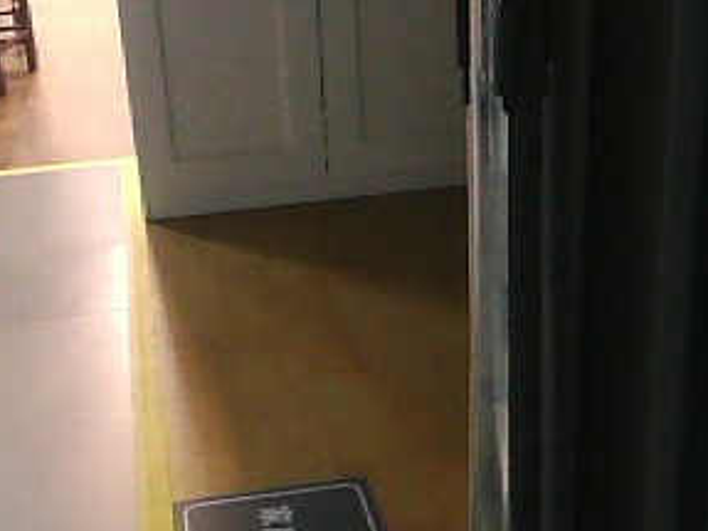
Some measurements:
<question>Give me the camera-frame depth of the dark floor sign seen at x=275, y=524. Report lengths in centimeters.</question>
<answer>Around 175.4 centimeters</answer>
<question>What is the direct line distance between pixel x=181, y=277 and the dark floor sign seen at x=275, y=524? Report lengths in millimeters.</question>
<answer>Around 1005 millimeters</answer>
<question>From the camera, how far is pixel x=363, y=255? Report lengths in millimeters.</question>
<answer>Around 2718 millimeters</answer>
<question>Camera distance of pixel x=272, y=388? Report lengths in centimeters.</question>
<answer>Around 215.7 centimeters</answer>
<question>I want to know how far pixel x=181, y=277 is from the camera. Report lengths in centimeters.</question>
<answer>Around 265.8 centimeters</answer>
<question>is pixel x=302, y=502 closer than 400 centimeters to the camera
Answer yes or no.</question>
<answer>Yes</answer>
